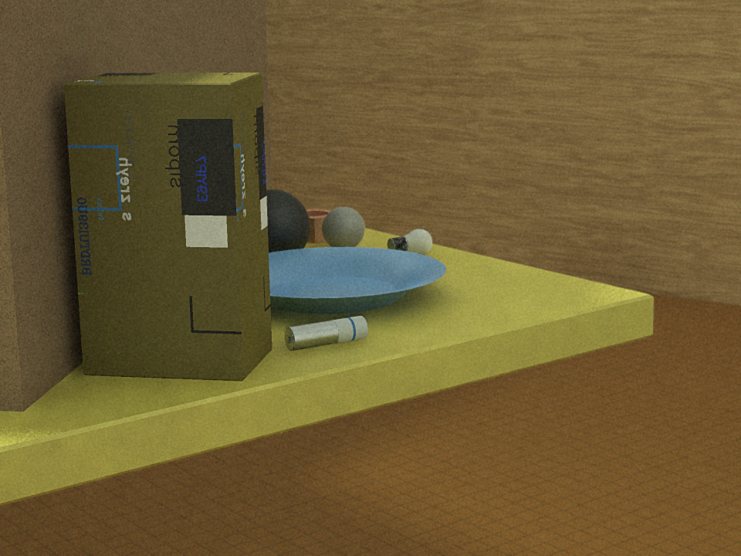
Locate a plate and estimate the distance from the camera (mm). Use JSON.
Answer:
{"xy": [346, 278], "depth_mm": 1043}

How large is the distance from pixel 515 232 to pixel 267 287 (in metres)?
4.114

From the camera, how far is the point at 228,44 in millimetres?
1183

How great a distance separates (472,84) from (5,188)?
4.257 metres

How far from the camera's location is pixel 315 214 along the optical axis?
1213mm

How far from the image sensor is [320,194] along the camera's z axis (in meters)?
5.412

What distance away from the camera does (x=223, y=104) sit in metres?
0.784

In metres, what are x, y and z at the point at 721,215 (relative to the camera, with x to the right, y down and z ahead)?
(1.071, -0.190, 4.487)

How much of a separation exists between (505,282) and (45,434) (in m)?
0.404

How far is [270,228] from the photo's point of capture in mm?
1077

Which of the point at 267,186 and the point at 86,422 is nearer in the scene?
the point at 86,422

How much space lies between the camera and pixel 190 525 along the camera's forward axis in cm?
290.2

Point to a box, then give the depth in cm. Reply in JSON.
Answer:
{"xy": [170, 223], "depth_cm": 80.5}

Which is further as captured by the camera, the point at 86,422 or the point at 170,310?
the point at 170,310

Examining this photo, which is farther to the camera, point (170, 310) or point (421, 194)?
point (421, 194)

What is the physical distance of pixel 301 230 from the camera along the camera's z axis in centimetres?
108.9

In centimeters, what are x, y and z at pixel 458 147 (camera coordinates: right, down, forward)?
(29.9, -44.3, 501.1)

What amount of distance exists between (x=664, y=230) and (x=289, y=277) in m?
3.704

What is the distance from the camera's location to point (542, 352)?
939 mm
